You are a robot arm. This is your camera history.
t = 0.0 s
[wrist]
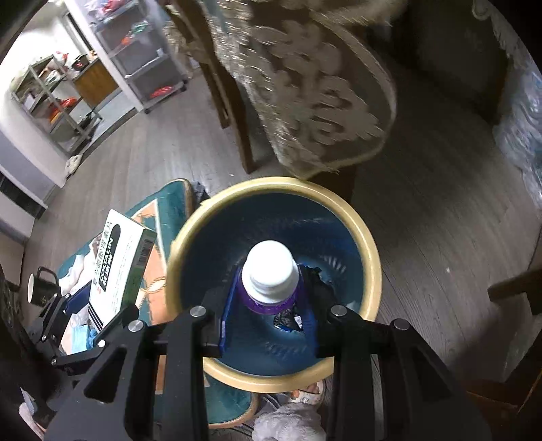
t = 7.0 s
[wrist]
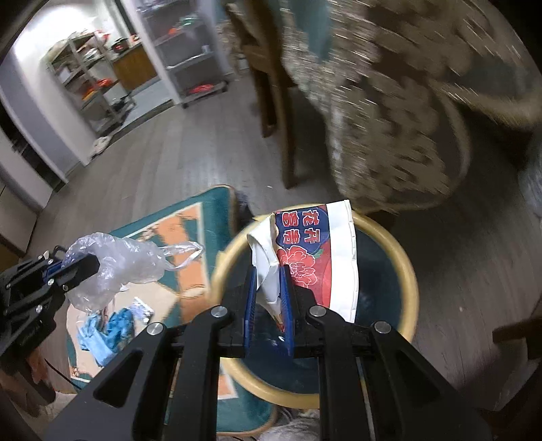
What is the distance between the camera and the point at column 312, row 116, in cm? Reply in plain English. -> 83.2 centimetres from the camera.
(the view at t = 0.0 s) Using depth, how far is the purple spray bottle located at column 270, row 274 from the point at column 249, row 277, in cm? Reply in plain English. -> Close to 1.1 centimetres.
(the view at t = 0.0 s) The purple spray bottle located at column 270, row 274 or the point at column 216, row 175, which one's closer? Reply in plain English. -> The purple spray bottle located at column 270, row 274 is closer.
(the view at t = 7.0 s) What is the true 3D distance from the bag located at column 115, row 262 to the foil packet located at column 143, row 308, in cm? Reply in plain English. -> ~22.4 centimetres
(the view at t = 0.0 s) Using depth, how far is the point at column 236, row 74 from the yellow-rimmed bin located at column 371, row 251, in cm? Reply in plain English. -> 25.9 centimetres or so.
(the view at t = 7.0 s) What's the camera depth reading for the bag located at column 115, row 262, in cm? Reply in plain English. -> Close to 13.3 centimetres.
